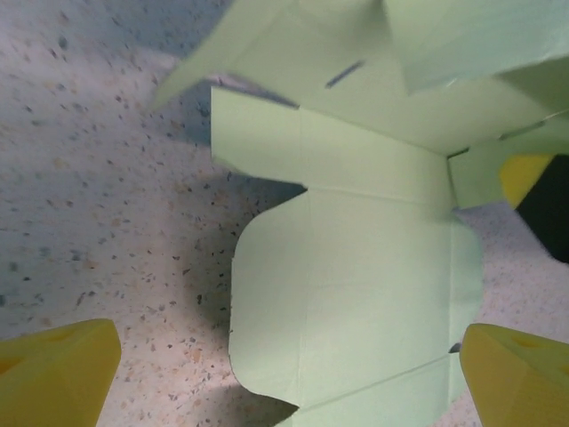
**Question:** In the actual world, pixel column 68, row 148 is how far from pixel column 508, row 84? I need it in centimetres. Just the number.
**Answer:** 19.5

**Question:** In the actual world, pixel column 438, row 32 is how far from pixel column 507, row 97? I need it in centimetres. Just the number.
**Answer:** 10.2

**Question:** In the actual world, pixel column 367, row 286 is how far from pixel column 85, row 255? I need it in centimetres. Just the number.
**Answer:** 13.7

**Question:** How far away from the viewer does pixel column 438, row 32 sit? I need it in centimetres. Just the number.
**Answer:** 9.4

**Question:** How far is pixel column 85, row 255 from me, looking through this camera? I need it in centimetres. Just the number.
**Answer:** 13.7

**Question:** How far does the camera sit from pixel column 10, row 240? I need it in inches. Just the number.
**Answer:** 4.9

